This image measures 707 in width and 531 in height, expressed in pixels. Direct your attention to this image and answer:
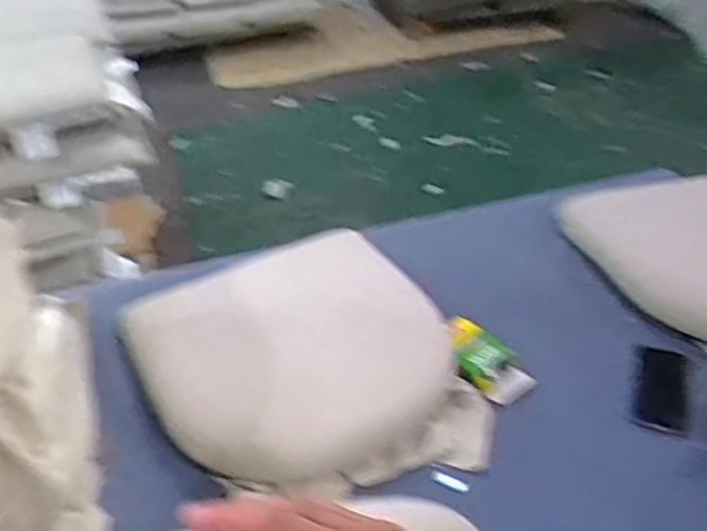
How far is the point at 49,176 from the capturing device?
5.279 ft

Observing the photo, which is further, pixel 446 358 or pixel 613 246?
pixel 613 246

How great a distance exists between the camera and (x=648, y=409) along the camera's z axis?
966mm

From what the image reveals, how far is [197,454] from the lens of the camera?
36.67 inches

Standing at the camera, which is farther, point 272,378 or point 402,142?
point 402,142

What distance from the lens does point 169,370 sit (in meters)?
1.009

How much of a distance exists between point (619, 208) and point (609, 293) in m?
0.195

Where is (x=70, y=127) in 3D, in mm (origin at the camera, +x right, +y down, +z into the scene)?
(-634, -308, 1543)

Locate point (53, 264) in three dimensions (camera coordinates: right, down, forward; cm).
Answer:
(-76.1, -0.1, 174.7)

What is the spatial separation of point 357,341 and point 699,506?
0.497m

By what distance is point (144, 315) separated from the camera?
1.116m

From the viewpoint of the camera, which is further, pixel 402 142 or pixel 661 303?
pixel 402 142

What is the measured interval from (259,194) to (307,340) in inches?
75.23

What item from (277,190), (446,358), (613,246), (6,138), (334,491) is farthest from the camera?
(277,190)

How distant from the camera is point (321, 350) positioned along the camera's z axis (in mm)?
999

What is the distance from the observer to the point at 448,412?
982mm

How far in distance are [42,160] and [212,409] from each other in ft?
3.061

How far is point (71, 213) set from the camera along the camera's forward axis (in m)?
1.704

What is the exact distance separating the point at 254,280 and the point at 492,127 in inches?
72.97

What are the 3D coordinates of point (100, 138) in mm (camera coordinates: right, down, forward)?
(-588, -295, 1599)

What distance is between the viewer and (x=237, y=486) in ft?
2.974

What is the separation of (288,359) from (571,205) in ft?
1.993

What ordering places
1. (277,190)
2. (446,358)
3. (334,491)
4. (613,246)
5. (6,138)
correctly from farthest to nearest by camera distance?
(277,190) → (6,138) → (613,246) → (446,358) → (334,491)
